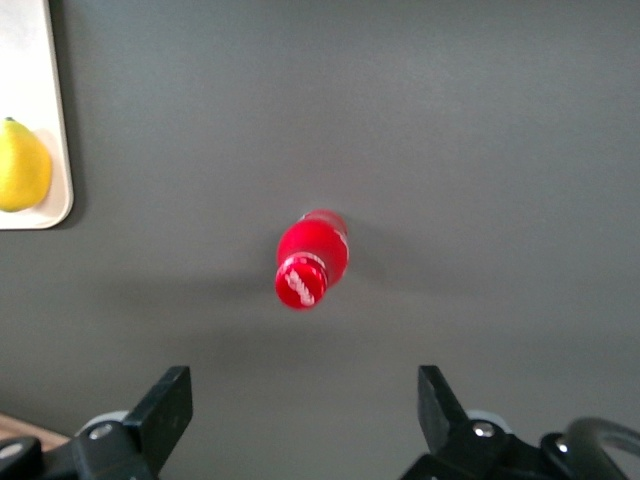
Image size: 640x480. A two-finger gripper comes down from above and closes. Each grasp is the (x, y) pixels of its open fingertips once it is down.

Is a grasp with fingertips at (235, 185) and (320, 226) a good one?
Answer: No

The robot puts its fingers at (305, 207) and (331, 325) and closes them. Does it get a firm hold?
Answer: Yes

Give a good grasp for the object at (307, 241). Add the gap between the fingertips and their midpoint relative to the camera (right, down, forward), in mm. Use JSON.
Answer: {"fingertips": [[266, 242], [352, 279]], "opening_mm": 54, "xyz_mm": [-9, 12, 226]}

